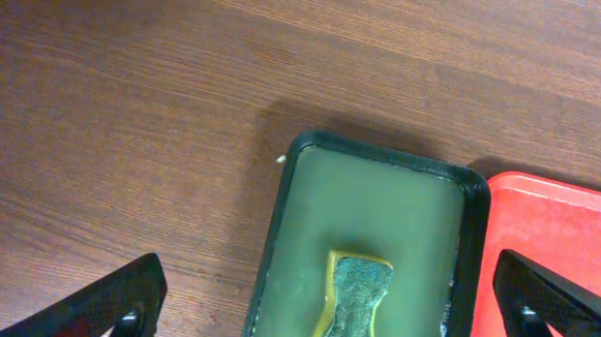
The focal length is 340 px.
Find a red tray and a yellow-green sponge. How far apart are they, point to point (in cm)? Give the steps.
Red tray: at (584, 232), depth ≈ 34.9 cm
Yellow-green sponge: at (359, 274), depth ≈ 29.3 cm
Difference across the image ≈ 24.3 cm
Depth difference = 34.9 - 29.3 = 5.6 cm
Total distance = √(difference across the image² + depth difference²) = √(24.3² + 5.6²) = 24.9 cm
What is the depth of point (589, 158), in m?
0.37
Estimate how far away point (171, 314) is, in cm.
29.5
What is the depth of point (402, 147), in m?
0.35
